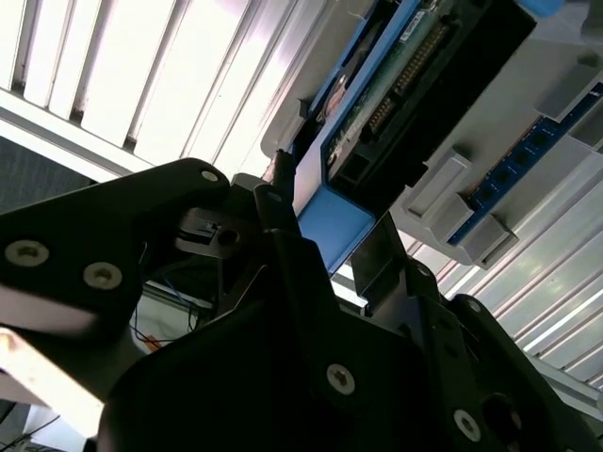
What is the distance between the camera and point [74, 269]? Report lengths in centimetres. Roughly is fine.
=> ~6 cm.
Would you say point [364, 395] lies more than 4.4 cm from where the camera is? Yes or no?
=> Yes.
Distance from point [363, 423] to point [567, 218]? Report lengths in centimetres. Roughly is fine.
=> ~31 cm.
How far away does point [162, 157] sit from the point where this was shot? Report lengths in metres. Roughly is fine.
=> ~0.28 m.
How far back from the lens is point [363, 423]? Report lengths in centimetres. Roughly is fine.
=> ~6 cm.
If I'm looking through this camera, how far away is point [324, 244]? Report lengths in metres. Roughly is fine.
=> ~0.13 m.
